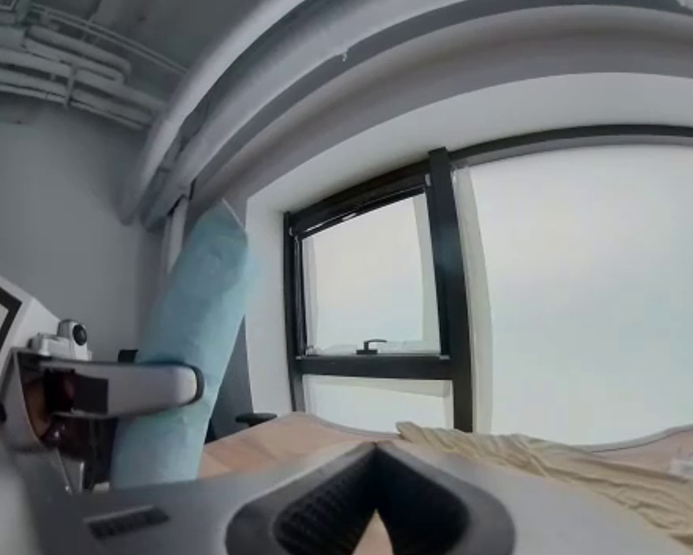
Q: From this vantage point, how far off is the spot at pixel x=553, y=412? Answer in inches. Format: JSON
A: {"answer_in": 23.6}
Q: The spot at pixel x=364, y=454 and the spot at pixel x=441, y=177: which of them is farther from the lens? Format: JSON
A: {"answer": "spot at pixel x=441, y=177"}
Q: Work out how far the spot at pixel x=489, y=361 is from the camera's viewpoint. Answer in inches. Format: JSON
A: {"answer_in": 30.9}
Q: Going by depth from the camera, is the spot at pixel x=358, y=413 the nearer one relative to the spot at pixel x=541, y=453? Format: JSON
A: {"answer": false}
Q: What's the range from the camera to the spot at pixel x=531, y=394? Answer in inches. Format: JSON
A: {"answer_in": 26.2}
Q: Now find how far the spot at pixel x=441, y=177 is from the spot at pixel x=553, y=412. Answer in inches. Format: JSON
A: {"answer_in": 41.0}
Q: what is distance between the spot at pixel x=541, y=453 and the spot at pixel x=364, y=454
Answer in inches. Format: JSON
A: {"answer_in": 22.6}
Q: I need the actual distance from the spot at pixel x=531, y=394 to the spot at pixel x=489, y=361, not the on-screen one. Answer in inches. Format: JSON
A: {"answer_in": 8.5}
